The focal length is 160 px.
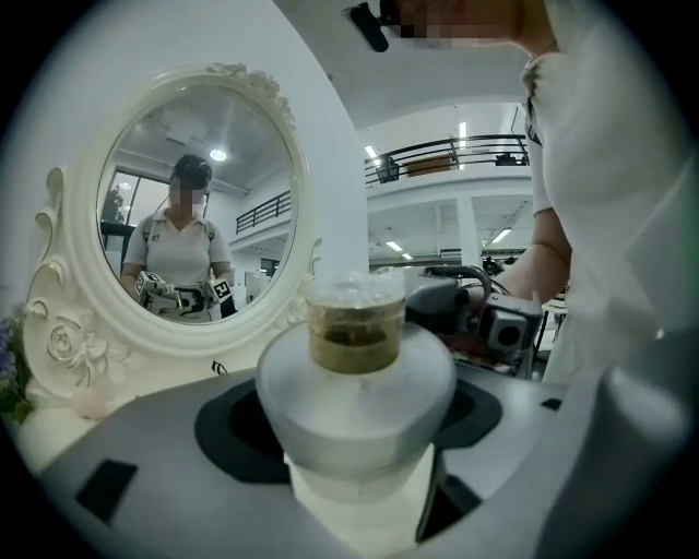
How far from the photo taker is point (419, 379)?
0.221ft

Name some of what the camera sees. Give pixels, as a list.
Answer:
- ornate oval mirror (197, 218)
- clear cap (354, 298)

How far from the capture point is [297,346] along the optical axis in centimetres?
8.9

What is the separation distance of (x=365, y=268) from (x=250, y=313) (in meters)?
0.684

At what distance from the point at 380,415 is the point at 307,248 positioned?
1.444ft

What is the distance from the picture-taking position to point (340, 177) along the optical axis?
25.87 inches

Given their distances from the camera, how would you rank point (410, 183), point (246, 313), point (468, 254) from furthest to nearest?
point (410, 183) → point (468, 254) → point (246, 313)

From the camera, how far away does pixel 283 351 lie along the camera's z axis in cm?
8.5

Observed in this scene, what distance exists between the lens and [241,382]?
0.232ft

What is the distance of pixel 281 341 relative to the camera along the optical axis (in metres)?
0.092

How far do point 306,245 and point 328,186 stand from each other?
278 mm

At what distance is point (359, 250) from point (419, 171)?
2900mm

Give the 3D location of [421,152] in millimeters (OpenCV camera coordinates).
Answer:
(1436, -2601, 2705)

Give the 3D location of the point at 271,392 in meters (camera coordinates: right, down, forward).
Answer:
(-0.036, 0.052, 0.062)

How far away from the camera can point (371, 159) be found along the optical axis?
3.190 metres

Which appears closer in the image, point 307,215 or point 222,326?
point 222,326

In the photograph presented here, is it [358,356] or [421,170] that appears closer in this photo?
[358,356]

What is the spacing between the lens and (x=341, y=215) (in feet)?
2.147
